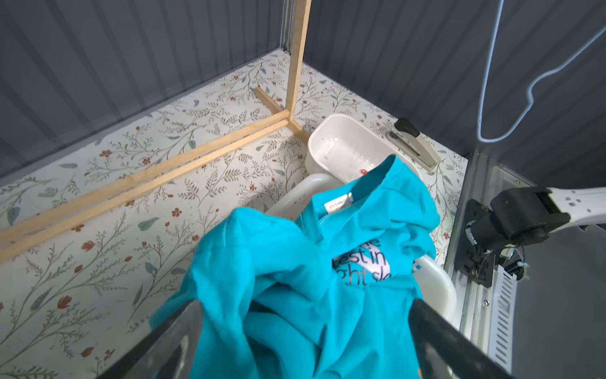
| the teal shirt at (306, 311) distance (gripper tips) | 7.4 cm |
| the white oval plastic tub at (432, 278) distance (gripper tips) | 28.8 cm |
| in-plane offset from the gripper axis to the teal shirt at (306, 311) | right by 0.2 cm and down by 6.1 cm |
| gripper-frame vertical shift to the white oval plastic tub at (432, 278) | down by 15.6 cm |
